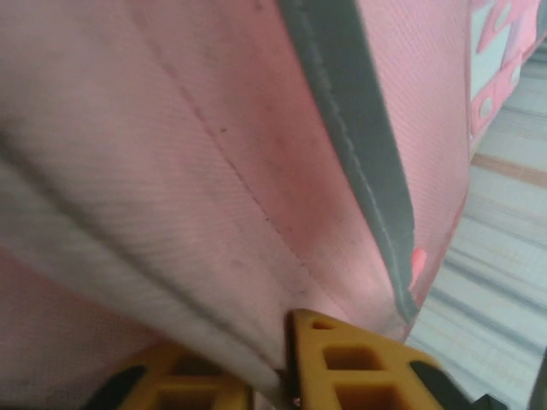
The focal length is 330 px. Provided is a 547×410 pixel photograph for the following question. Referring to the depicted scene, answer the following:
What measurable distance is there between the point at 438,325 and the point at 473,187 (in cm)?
30.2

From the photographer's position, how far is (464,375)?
663 millimetres

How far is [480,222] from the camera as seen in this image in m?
0.688

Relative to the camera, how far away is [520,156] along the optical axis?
0.666m

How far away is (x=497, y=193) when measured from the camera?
67.9cm

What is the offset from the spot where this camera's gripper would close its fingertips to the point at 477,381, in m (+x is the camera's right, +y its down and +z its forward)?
(0.408, 0.318, 0.557)

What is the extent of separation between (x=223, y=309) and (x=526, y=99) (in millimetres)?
845

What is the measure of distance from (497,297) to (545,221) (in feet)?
0.560

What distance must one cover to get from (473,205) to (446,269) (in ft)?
0.485

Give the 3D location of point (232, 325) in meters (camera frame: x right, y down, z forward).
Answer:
(-0.007, 0.024, 0.064)

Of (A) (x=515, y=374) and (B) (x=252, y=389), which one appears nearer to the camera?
(B) (x=252, y=389)

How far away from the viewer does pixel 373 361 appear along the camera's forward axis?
0.228 ft

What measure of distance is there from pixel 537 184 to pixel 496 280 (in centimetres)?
20.5

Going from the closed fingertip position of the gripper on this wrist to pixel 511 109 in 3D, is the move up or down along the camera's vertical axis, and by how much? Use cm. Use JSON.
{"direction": "up", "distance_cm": 22.8}

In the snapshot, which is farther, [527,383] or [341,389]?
[527,383]

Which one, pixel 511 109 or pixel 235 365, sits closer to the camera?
pixel 235 365

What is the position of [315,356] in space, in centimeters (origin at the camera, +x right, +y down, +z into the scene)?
(0.9, 3.1, 6.7)

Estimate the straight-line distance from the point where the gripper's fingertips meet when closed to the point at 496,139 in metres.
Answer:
0.783

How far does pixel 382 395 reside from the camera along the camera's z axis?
0.060 m

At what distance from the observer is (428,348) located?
0.706 m

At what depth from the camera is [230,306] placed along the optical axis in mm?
63

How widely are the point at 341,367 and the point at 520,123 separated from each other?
0.804m

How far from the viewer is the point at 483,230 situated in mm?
683

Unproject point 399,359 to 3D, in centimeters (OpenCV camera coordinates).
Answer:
(2.5, 3.1, 6.4)

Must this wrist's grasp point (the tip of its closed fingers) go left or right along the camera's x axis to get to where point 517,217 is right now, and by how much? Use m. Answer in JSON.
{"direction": "right", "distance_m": 0.490}
